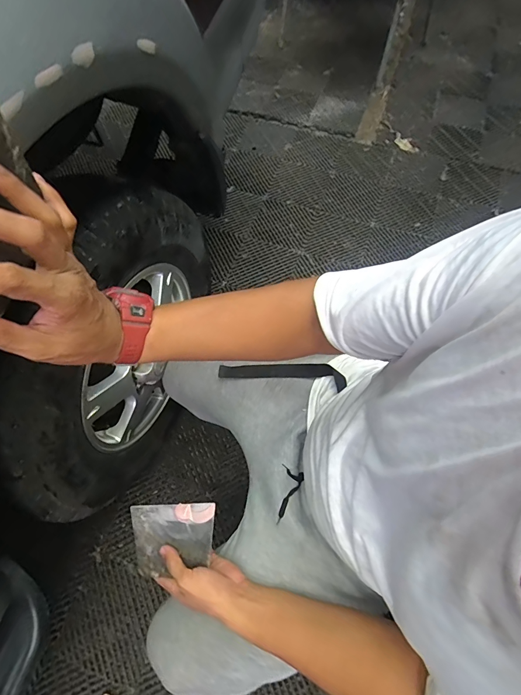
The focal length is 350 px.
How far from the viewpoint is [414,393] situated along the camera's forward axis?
29.1 cm

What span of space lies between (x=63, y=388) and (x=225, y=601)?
0.353 meters

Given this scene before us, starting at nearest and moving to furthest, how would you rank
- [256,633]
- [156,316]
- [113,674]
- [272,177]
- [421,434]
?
[421,434]
[156,316]
[256,633]
[113,674]
[272,177]

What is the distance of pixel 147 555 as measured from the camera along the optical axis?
21.20 inches

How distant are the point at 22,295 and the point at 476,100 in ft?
6.682

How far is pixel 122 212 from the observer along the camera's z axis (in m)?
0.506

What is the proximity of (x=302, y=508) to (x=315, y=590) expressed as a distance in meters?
0.108

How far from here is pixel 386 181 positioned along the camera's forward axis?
1.311 meters

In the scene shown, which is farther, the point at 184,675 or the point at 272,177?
the point at 272,177

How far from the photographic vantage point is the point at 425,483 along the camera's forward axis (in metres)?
0.273

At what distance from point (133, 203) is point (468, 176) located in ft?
4.343

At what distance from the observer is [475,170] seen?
133.2 cm

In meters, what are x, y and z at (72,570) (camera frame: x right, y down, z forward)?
(-0.438, 0.518, 0.822)

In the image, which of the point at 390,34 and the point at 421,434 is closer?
the point at 421,434

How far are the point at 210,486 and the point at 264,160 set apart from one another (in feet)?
3.925

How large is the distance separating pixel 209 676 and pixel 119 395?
0.454m

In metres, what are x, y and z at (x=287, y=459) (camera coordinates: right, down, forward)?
(0.045, 0.188, 0.590)

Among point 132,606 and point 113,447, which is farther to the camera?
point 132,606

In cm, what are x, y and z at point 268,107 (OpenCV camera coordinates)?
(3.6, -103.1, 151.7)

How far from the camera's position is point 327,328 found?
358 mm

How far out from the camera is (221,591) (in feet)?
1.550

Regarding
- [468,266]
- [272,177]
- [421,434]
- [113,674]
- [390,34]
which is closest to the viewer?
[468,266]

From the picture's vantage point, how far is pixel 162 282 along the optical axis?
0.689 m
